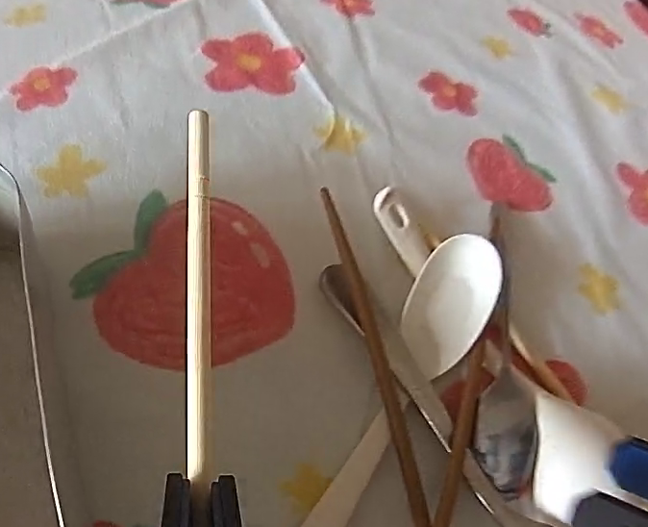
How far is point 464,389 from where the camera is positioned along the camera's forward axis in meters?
0.216

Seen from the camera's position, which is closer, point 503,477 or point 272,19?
point 503,477

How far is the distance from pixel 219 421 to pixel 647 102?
1.241 ft

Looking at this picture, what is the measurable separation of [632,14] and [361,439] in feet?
1.617

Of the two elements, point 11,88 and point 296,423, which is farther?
point 11,88

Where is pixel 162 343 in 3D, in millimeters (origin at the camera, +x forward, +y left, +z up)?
(207, 58, -29)

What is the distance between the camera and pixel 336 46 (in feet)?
1.066

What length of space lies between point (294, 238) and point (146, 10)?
0.184m

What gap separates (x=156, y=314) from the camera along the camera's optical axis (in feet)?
0.698

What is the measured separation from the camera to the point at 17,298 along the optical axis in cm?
20.4

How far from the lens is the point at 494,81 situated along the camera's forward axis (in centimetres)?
33.9

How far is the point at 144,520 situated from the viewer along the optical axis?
0.172m

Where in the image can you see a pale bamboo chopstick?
(199, 289)

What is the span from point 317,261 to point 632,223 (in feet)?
0.614

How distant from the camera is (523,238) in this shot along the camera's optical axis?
27.2 centimetres

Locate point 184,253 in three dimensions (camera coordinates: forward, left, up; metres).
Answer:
(0.230, 0.055, 0.004)

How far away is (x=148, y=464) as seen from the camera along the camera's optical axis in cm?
18.2

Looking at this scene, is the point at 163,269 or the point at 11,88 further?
the point at 11,88
